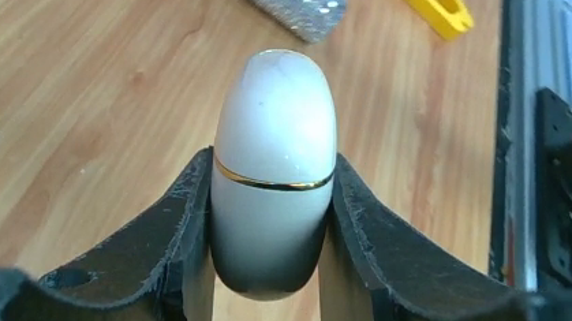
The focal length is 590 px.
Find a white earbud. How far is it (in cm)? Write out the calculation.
Position in the image: (276, 142)
Endpoints: (262, 300), (284, 51)
Size in the image = sqrt((284 - 262)^2 + (300 - 51)^2) = 250 px
Physical size ≈ 4.5 cm
Depth = focal length * physical size / size in the image = 590 * 4.5 / 250 = 10.6 cm
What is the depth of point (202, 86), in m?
0.338
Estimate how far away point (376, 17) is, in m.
0.473
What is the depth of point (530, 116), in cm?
53.1
